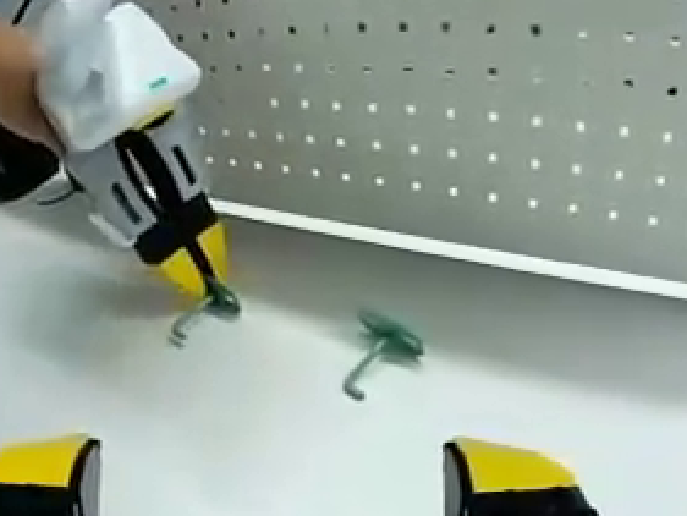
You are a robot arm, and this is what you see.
[request] Which one is deeper in the image, point 284,101 or the pegboard at 502,18? Use a full sentence.
[reply] Depth comparison of the pegboard at 502,18 and point 284,101: the farther is point 284,101.
[request] For this image, determine the depth of point 309,59. No need to be exact. Use a full sentence.
[reply] The camera sees point 309,59 at a depth of 12 inches.
[request] distance from camera to point 145,40? No need to be exact. Use a full sentence.
[reply] The z-distance from the camera to point 145,40 is 9 inches.
[request] Where along the depth axis is point 167,67, counting from the camera? No need to be exact. Use a full sentence.
[reply] The distance between the lens and point 167,67 is 9 inches.
